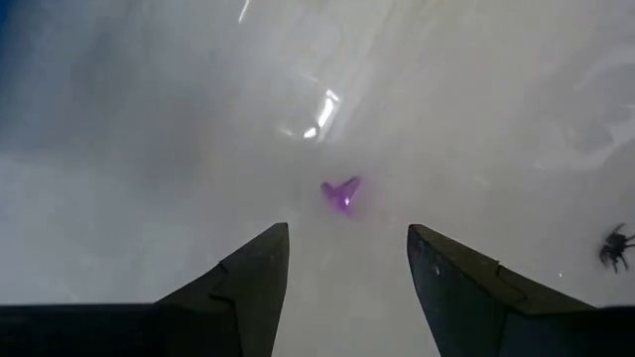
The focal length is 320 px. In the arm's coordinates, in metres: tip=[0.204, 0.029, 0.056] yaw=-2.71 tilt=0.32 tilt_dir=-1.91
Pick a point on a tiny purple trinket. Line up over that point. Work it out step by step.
Tiny purple trinket: at (340, 193)
Where the gripper would land: (313, 204)
Offset right in the picture ≈ 0.016 m
Offset up in the picture ≈ 0.005 m
Picture right, in the arm's axes = (cos(yaw), sin(yaw)) = (cos(-2.71), sin(-2.71)) = (-0.908, -0.418)
Picture up, in the arm's axes = (-sin(yaw), cos(yaw)) = (0.418, -0.908)
Move = offset right × picture right + offset up × picture up = 0.016 × (-0.908, -0.418) + 0.005 × (0.418, -0.908) = (-0.012, -0.011) m
Goal = tip + move = (0.204, 0.029) + (-0.012, -0.011) = (0.192, 0.018) m
Distance to move = √((-0.012)² + (-0.011)²) = 0.016 m
Lined up already (within 0.02 m)? 0.016 < 0.02, so yes
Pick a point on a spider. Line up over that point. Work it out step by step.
Spider: at (613, 247)
Where the gripper would land: (313, 204)
Offset right in the picture ≈ 0.220 m
Offset up in the picture ≈ -0.043 m
Picture right, in the arm's axes = (cos(yaw), sin(yaw)) = (cos(-2.71), sin(-2.71)) = (-0.908, -0.418)
Picture up, in the arm's axes = (-sin(yaw), cos(yaw)) = (0.418, -0.908)
Move = offset right × picture right + offset up × picture up = 0.220 × (-0.908, -0.418) + (-0.043) × (0.418, -0.908) = (-0.218, -0.053) m
Goal = tip + move = (0.204, 0.029) + (-0.218, -0.053) = (-0.014, -0.024) m
Distance to move = √((-0.218)² + (-0.053)²) = 0.224 m
Lined up already (within 0.02 m)? 0.224 ≥ 0.02, so no
